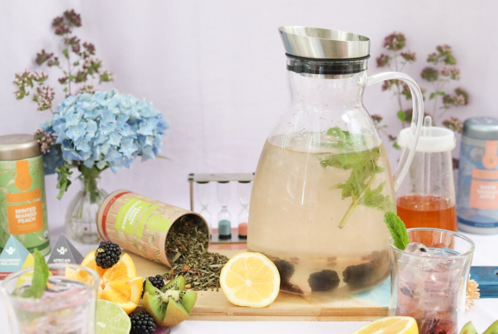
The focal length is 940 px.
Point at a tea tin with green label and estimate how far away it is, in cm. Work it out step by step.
Position in the image: (142, 224)
Edges: (97, 215), (208, 235)
Size in pixels = √((208 − 97)² + (235 − 215)²) = 113 px
Physical size ≈ 13.7 cm
Depth = focal length × physical size / size in pixels = 940 × 13.7 / 113 = 114.0 cm
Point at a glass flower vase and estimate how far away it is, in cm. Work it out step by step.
Position in the image: (85, 211)
Edges: (80, 242), (92, 175)
Size in pixels = √((92 − 80)² + (242 − 175)²) = 68 px
Physical size ≈ 9.0 cm
Depth = focal length × physical size / size in pixels = 940 × 9.0 / 68 = 124.4 cm
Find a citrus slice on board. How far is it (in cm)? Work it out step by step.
Position in the image: (116, 281)
Edges: (83, 258), (139, 298)
Size in pixels = √((139 − 83)² + (298 − 258)²) = 69 px
Physical size ≈ 7.3 cm
Depth = focal length × physical size / size in pixels = 940 × 7.3 / 69 = 99.4 cm
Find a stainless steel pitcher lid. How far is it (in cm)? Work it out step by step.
Position in the image: (323, 43)
Edges: (280, 37), (369, 47)
Size in pixels = √((369 − 280)² + (47 − 37)²) = 90 px
Physical size ≈ 9.2 cm
Depth = focal length × physical size / size in pixels = 940 × 9.2 / 90 = 96.1 cm
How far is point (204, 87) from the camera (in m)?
1.323
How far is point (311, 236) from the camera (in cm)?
99.2
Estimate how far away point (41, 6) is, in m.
1.251
